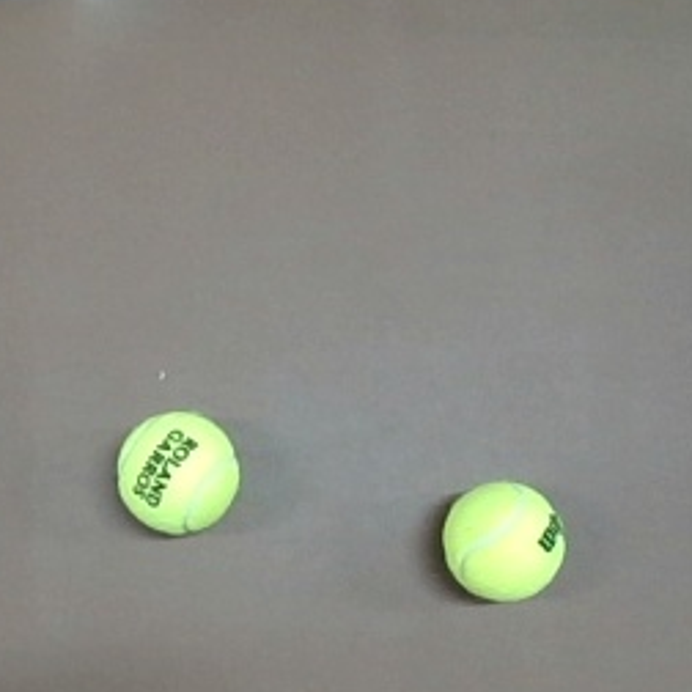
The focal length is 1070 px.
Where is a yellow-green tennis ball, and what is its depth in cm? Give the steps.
Position in the image: (179, 462)
Opposite edges: (178, 413), (178, 534)
Size in the image = 534 - 413 = 121 px
Physical size ≈ 6.6 cm
Distance = focal length · physical size / size in the image = 1070 · 6.6 / 121 = 58.4 cm
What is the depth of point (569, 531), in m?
0.640
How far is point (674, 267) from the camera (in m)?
0.651
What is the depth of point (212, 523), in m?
0.634
